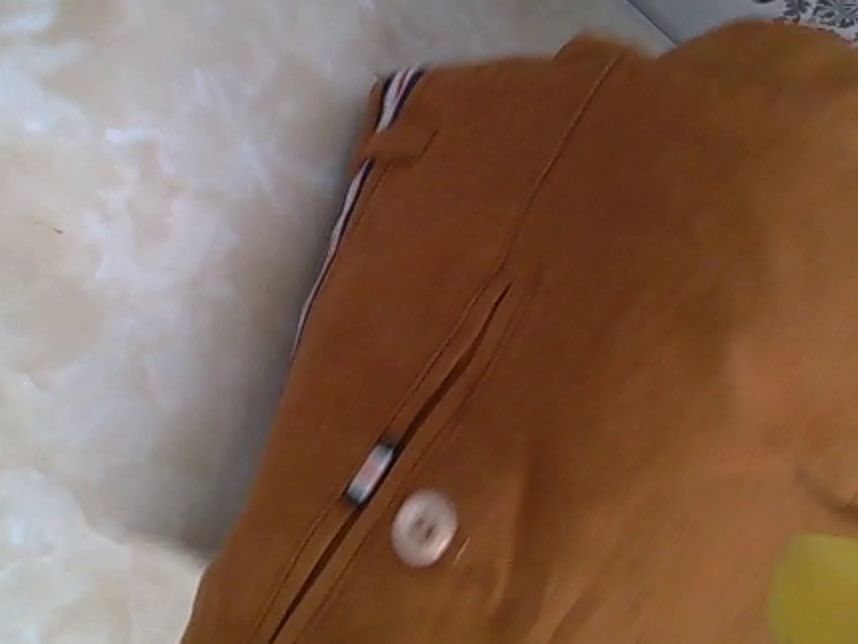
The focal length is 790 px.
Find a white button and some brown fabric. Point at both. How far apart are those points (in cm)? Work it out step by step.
White button: pixel (427, 523), depth: about 19.1 cm
Brown fabric: pixel (649, 295), depth: about 19.2 cm
Difference in the image plane: about 7.8 cm
Depth difference = 19.2 - 19.1 = 0.1 cm
Total distance = sqrt(difference in the image plane^2 + depth difference^2) = sqrt(7.8^2 + 0.1^2) = 7.8 cm
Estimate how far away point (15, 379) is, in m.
0.251
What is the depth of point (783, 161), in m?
0.192
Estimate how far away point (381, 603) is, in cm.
18.8
